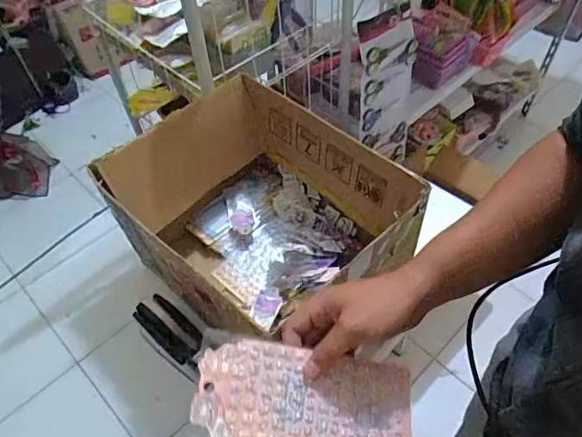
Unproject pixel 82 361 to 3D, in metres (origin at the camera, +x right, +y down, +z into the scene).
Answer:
(-0.646, 0.444, 1.518)

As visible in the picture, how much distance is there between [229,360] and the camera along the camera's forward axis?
44.4 centimetres

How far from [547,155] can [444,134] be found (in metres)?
1.202

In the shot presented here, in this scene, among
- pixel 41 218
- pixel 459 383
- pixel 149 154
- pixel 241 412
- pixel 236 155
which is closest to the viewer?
pixel 241 412

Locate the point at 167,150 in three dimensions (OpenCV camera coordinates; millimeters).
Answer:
(-194, -106, 768)

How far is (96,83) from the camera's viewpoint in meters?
2.238

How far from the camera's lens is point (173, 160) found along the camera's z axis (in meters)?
0.784

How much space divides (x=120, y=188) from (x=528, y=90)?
1726mm

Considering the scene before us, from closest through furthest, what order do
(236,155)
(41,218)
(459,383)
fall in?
(236,155), (459,383), (41,218)

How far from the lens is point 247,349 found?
0.454 m

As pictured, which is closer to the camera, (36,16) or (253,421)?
(253,421)

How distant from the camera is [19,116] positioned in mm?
2087

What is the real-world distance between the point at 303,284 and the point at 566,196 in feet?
1.406

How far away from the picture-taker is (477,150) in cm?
164.7

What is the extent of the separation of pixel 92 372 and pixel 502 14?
1568 millimetres

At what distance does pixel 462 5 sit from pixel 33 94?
1.754 metres

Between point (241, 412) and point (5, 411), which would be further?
point (5, 411)

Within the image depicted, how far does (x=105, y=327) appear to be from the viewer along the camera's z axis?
1590 millimetres

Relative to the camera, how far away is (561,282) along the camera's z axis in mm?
371

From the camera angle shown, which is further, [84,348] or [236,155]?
[84,348]

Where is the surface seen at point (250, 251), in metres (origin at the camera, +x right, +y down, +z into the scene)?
(-0.073, 0.061, 0.887)

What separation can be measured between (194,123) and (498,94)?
1.404 m

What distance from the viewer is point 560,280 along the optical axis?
0.372m
